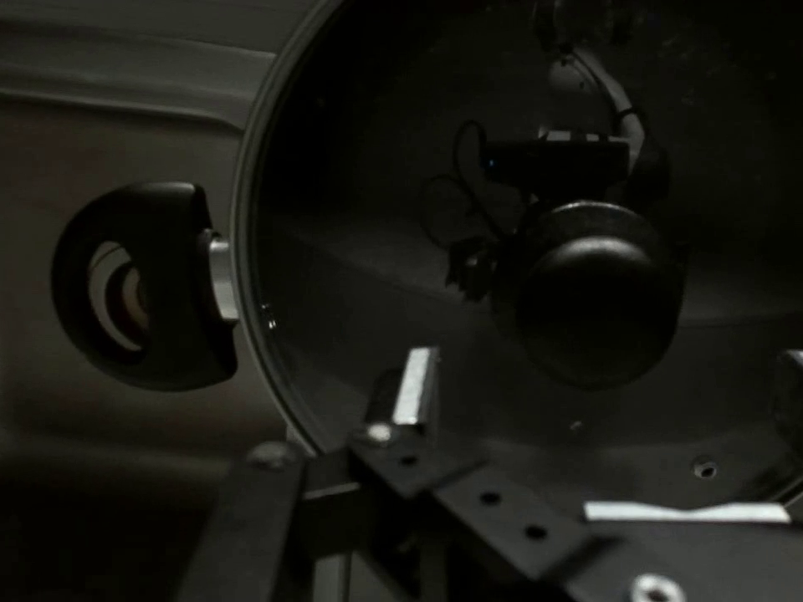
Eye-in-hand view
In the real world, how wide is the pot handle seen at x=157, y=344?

The pot handle seen at x=157, y=344 is approximately 0.06 meters in width.

